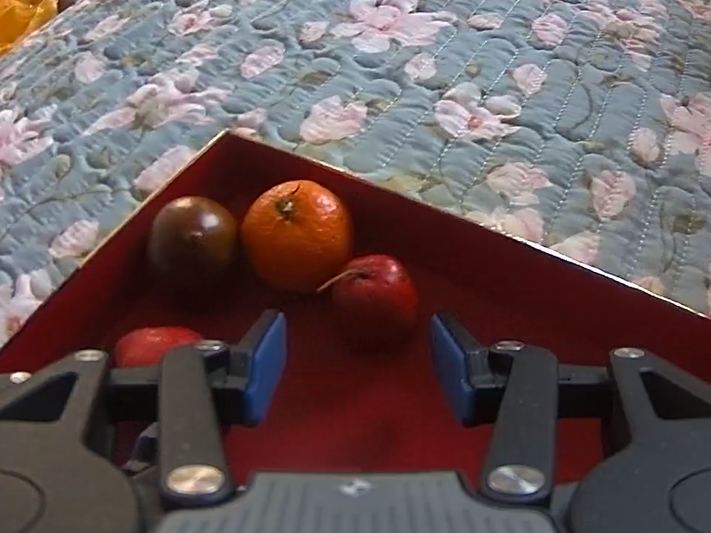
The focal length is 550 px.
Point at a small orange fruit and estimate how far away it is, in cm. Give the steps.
Pixel: (297, 232)
Edges: (258, 274), (336, 196)
Apparent span = √((336 − 258)² + (274 − 196)²) = 110 px
Physical span ≈ 3.9 cm
Distance from the camera = focal length × physical span / apparent span = 550 × 3.9 / 110 = 19.5 cm
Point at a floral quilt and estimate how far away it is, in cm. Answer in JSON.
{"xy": [539, 73], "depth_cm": 28.5}
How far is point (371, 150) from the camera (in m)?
0.253
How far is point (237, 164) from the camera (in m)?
0.228
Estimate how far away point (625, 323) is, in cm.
16.1
